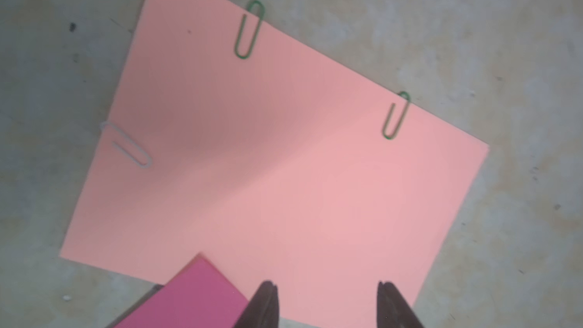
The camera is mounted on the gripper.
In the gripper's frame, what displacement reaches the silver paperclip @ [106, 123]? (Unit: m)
Left by 0.105 m, up by 0.038 m, forward by 0.056 m.
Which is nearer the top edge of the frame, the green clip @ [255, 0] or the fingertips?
The green clip @ [255, 0].
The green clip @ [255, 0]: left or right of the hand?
Left.
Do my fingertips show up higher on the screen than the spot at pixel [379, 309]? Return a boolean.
True.
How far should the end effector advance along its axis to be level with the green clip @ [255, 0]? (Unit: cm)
8.4 cm.
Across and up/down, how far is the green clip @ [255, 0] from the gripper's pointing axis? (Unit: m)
Left by 0.033 m, up by 0.088 m.
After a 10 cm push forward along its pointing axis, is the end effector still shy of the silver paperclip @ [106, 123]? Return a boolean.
False
